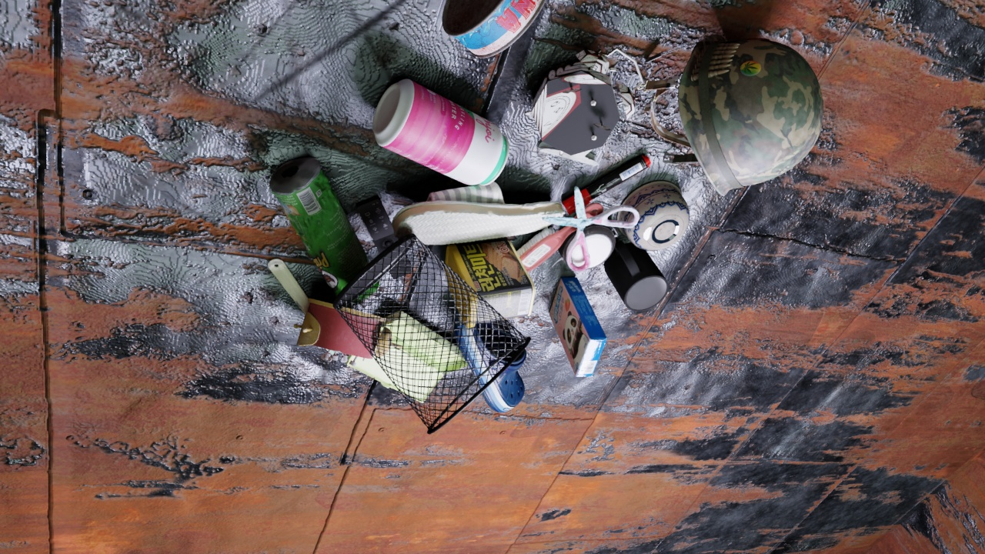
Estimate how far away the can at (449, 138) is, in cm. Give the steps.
Edges: (378, 104), (504, 167)
Actual size parallel to the image plane ≈ 18.1 cm
Apparent size = √((504 − 378)² + (167 − 104)²) = 141 px
Focal length ≈ 710 px
Depth = focal length × actual size ÷ apparent size = 710 × 18.1 ÷ 141 = 91.1 cm
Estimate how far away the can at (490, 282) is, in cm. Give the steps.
Edges: (453, 244), (528, 315)
Actual size parallel to the image plane ≈ 15.7 cm
Apparent size = √((528 − 453)² + (315 − 244)²) = 103 px
Depth = focal length × actual size ÷ apparent size = 710 × 15.7 ÷ 103 = 108.2 cm
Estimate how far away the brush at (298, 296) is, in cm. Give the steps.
Edges: (280, 259), (313, 346)
Actual size parallel to the image plane ≈ 14.3 cm
Apparent size = √((313 − 280)² + (346 − 259)²) = 93 px
Depth = focal length × actual size ÷ apparent size = 710 × 14.3 ÷ 93 = 109.2 cm
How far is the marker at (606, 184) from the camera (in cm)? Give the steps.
Edges: (564, 207), (648, 155)
Actual size parallel to the image plane ≈ 15.0 cm
Apparent size = √((648 − 564)² + (207 − 155)²) = 99 px
Depth = focal length × actual size ÷ apparent size = 710 × 15.0 ÷ 99 = 107.6 cm
